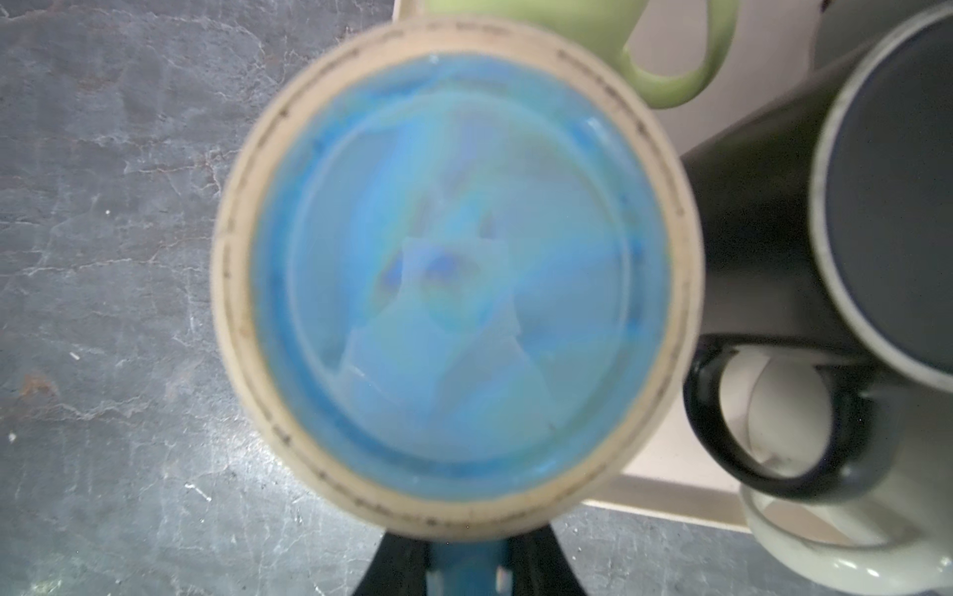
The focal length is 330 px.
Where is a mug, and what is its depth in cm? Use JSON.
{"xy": [822, 185], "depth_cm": 7.0}
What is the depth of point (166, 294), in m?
0.172
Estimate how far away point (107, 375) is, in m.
0.173
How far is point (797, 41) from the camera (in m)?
0.163
